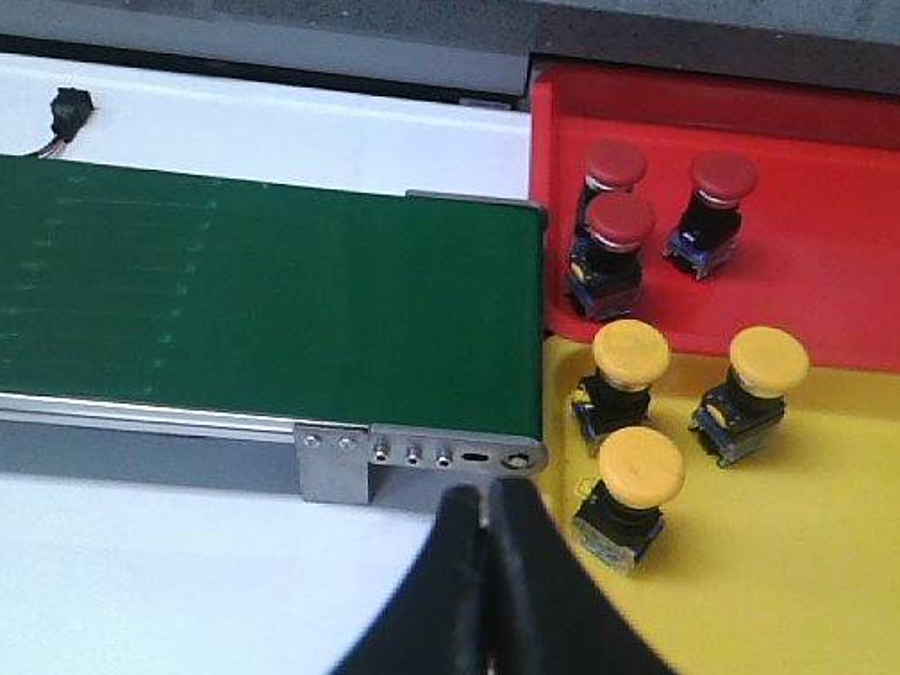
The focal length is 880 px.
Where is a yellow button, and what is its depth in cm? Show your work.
Location: (641, 461)
Edge pixels: (599, 467), (683, 467)
Apparent span = 683 - 599 = 84 px
Physical span ≈ 3.6 cm
Distance = focal length × physical span / apparent span = 880 × 3.6 / 84 = 37.7 cm
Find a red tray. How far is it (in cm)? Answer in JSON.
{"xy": [891, 247], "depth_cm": 59.0}
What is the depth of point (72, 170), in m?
0.470
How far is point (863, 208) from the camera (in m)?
0.613
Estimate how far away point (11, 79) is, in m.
0.619
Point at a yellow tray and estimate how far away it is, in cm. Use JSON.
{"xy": [852, 586], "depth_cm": 43.3}
